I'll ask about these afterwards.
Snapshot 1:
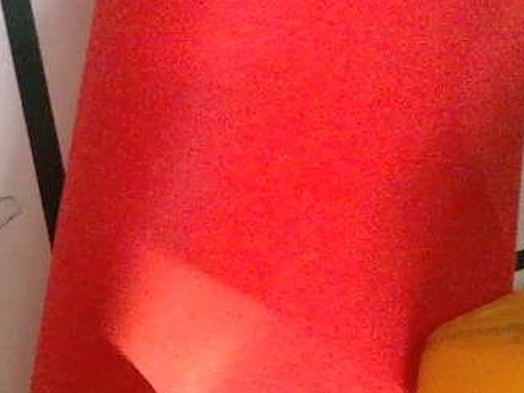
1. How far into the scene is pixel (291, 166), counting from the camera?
101mm
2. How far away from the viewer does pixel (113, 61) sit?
84mm
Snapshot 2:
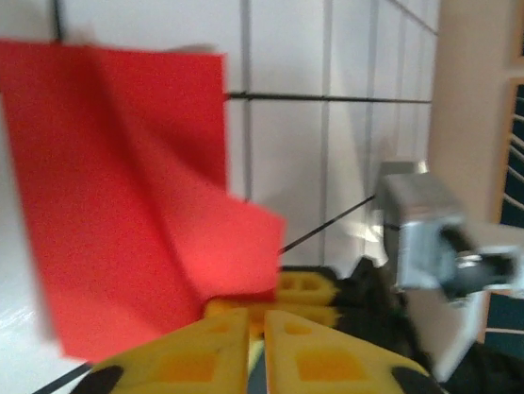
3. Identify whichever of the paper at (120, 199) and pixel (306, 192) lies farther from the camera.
pixel (306, 192)
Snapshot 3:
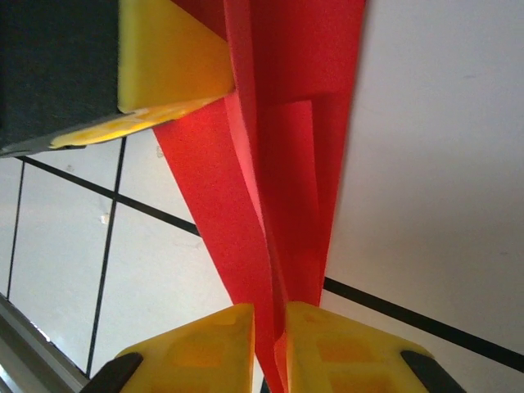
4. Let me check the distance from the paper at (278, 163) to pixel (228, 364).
63mm
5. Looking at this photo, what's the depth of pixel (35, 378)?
192mm
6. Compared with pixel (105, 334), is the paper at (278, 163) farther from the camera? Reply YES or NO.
NO
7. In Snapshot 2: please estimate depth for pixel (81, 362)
136mm
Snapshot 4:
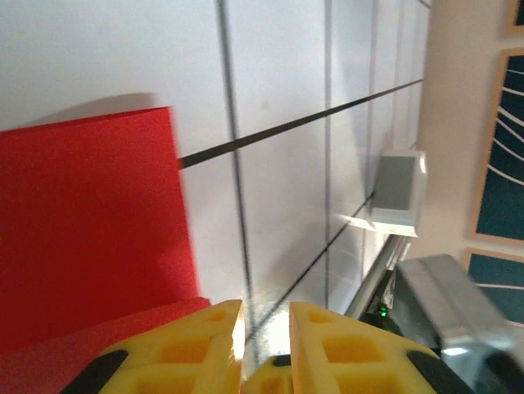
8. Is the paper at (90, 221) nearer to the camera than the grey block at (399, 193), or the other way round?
the paper
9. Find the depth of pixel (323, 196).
228mm
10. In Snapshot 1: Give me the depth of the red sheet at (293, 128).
101mm
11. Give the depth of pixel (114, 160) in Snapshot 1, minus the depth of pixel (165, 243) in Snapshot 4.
-22mm
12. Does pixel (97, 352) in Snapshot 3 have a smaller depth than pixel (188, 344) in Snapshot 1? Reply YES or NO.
NO
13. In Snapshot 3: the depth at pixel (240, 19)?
107mm
